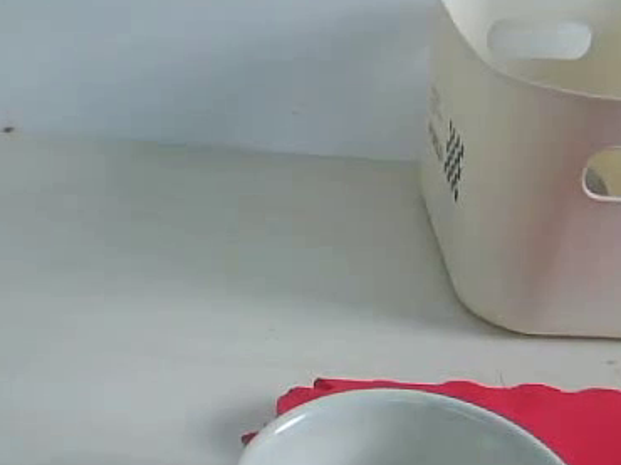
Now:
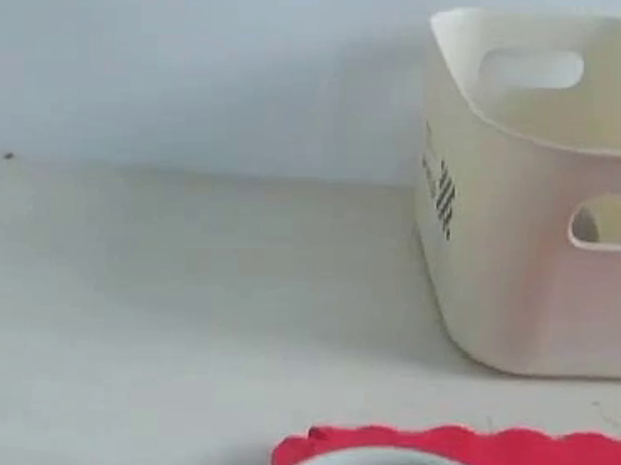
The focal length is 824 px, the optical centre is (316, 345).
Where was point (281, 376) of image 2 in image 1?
[286, 335]
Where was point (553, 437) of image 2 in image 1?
[567, 392]
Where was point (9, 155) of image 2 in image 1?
[8, 128]
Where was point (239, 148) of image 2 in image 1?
[242, 123]
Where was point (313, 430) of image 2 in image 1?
[318, 381]
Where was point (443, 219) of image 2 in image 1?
[451, 180]
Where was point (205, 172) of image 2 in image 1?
[208, 147]
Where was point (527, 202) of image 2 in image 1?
[540, 146]
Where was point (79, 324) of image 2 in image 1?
[79, 285]
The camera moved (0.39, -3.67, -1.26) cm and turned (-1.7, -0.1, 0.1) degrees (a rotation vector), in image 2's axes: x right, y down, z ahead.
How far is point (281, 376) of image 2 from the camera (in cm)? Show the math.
Same point in image 1: (286, 335)
Lens distortion: small
Without the rotation = (286, 335) rotated by (1.7, 0.1, -0.1) degrees = (287, 311)
Disparity in y = 311 - 376 = -65 px
Pixels from centre = 311 - 345 = -34 px
Depth = (focal length * move down - pixels from centre * move ahead) / disparity = (824 * (-3.67) - (-34) * (-1.26)) / (-65) = (-3024.08 - 42.84) / (-65) = -3066.92 / (-65) = 47.2 cm
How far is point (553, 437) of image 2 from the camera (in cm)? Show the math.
Same point in image 1: (567, 392)
Lens distortion: small
Without the rotation = (567, 392) rotated by (1.7, 0.1, -0.1) degrees = (568, 367)
Disparity in y = 367 - 437 = -70 px
Pixels from centre = 367 - 345 = 22 px
Depth = (focal length * move down - pixels from centre * move ahead) / disparity = (824 * (-3.67) - 22 * (-1.26)) / (-70) = (-3024.08 - (-27.72)) / (-70) = -2996.36 / (-70) = 42.8 cm
